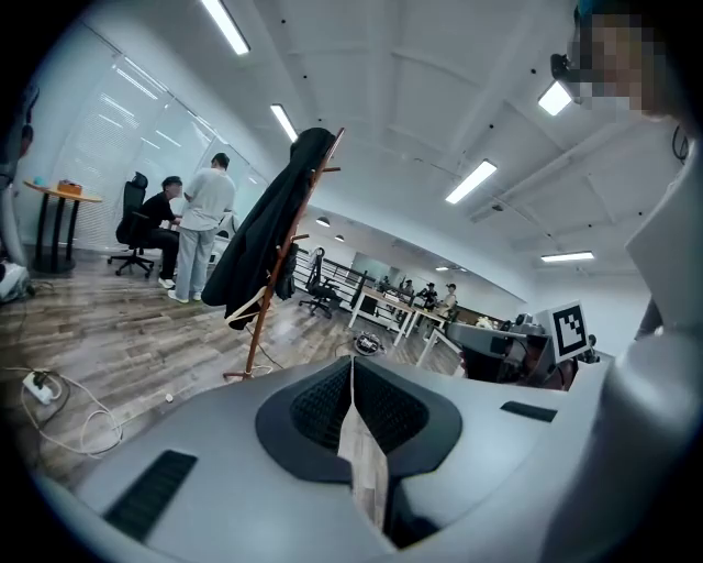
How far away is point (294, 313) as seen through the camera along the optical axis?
8.647 ft

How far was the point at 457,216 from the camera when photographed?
3751 mm

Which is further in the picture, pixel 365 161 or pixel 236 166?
pixel 365 161

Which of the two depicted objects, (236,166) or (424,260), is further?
(424,260)

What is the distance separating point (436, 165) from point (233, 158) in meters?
4.406

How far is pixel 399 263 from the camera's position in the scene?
15.678ft

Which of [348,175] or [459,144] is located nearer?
[459,144]

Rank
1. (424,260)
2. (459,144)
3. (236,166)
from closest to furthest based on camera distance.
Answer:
(459,144)
(236,166)
(424,260)

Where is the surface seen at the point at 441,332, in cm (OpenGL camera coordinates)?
(114.8, -71.0, -198.8)

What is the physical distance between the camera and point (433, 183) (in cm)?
340.0

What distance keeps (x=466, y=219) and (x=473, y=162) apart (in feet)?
5.544

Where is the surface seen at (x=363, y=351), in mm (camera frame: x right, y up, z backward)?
(131, -1057, -2302)

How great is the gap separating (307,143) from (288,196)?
310 millimetres

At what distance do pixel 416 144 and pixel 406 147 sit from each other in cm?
24.5

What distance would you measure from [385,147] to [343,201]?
1.694 meters

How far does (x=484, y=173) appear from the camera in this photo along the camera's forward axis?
1.662 metres

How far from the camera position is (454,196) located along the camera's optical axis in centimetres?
254.2

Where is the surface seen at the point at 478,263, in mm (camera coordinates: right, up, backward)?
(3315, 418, -3815)

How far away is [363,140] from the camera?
3.126 metres

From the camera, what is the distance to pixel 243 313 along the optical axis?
709mm

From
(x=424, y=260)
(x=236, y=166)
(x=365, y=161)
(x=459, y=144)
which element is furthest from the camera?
(x=424, y=260)

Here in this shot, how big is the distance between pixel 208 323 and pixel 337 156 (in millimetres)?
4621

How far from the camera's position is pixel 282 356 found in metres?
1.482
